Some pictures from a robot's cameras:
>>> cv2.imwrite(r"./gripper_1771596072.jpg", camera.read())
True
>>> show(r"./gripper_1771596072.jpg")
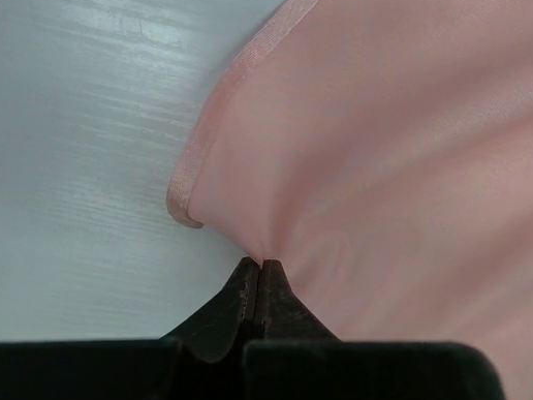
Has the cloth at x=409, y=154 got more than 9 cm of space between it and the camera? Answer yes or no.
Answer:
Yes
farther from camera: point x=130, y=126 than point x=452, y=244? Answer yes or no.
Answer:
No
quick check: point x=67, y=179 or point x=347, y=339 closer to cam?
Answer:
Point x=67, y=179
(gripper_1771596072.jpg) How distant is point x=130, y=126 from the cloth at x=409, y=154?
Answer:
10.8 cm
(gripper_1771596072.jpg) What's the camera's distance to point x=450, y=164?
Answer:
16.5 cm
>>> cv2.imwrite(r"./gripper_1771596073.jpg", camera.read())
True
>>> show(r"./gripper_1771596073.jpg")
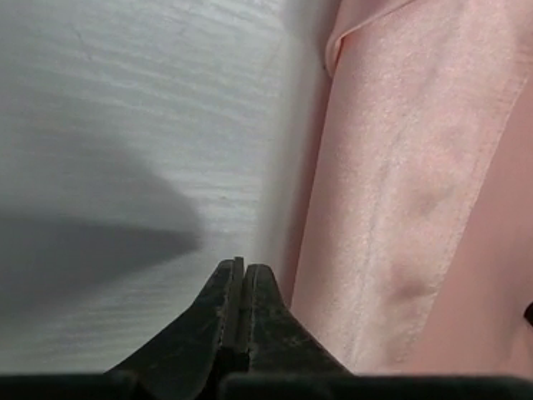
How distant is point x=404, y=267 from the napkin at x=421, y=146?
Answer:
4.6 cm
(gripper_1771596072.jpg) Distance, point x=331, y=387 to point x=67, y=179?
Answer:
15.3 cm
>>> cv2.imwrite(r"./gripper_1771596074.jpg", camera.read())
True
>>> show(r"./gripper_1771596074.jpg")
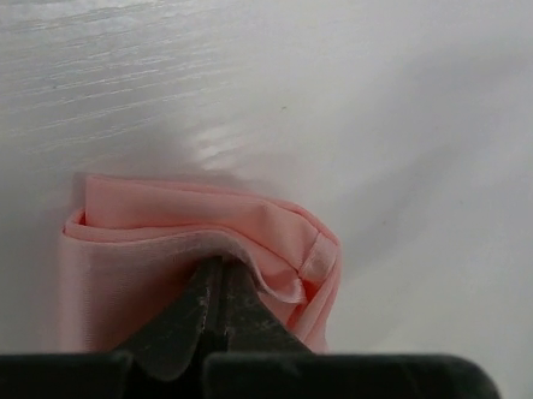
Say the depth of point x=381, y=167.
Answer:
19.9 cm
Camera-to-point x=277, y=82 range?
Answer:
14.9 cm
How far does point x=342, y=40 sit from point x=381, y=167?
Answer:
6.0 cm
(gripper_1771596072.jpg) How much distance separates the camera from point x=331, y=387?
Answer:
3.1 cm
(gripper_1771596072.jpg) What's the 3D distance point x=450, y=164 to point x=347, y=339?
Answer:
9.3 cm
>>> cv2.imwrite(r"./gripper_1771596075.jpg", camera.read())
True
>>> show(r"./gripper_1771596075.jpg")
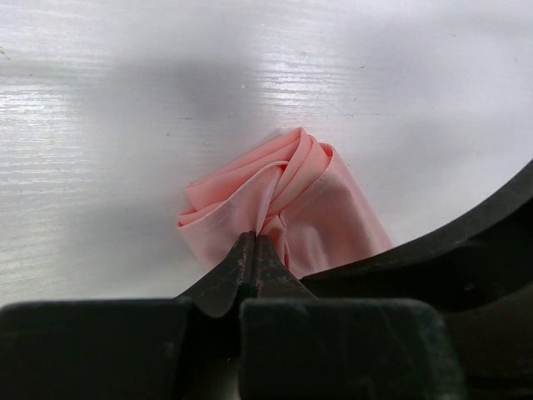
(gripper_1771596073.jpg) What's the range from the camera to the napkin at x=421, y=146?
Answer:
17.4 cm
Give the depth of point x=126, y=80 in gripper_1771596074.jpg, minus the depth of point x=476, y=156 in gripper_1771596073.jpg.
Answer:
-7.2 cm
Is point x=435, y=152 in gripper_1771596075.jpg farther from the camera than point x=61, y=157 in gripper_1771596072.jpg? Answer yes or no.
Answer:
Yes
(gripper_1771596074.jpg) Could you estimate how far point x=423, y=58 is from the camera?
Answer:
19.1 cm
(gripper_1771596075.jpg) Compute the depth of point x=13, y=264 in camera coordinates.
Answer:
13.4 cm
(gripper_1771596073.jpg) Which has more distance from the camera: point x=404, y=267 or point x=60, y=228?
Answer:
Point x=404, y=267
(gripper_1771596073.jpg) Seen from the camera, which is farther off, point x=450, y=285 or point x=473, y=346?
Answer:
Point x=473, y=346
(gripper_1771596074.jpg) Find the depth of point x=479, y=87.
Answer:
22.5 cm
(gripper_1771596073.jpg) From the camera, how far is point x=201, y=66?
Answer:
13.8 cm
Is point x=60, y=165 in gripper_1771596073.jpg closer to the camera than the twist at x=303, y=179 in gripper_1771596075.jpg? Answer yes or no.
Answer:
Yes
